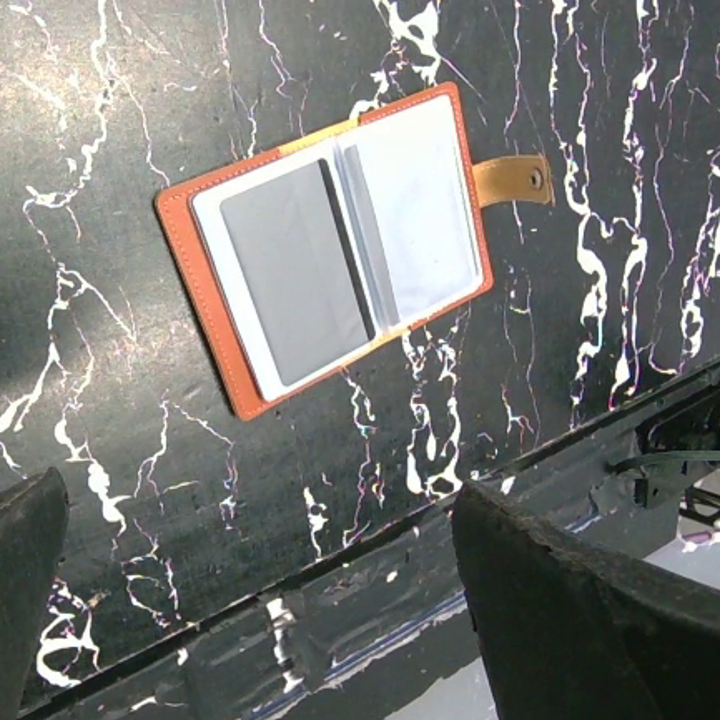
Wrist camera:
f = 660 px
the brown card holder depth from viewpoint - 31.3 centimetres.
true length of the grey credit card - 8.3 centimetres.
